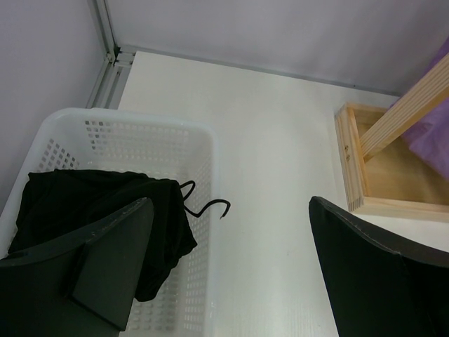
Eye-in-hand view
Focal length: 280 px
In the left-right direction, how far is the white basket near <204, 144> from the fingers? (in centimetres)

About 4.2 cm left, I think.

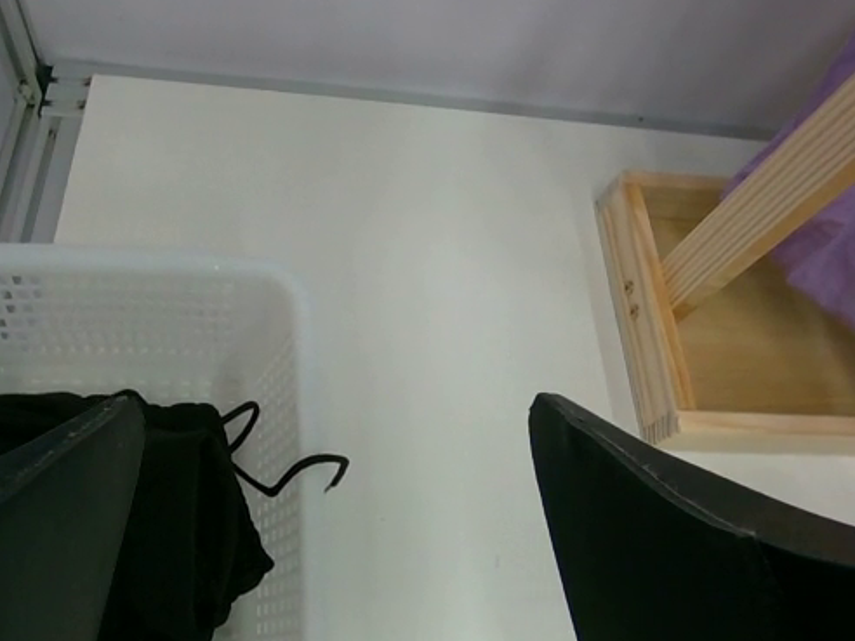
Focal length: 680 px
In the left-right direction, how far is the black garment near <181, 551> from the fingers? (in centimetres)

About 6.9 cm left, I think.

